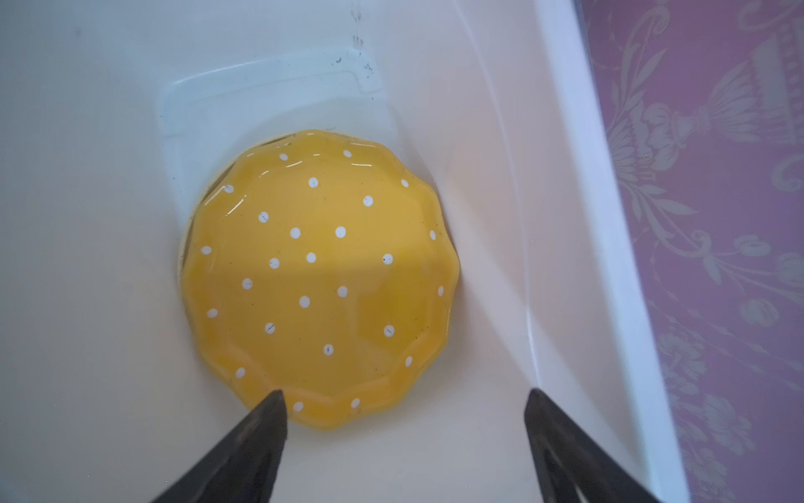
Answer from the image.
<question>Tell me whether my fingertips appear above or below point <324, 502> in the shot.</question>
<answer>Above.</answer>
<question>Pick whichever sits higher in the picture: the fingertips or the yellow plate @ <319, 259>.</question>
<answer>The yellow plate @ <319, 259>.</answer>
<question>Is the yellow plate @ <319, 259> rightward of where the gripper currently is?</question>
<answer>No.</answer>
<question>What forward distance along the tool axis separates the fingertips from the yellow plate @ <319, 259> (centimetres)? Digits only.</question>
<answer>12.1</answer>
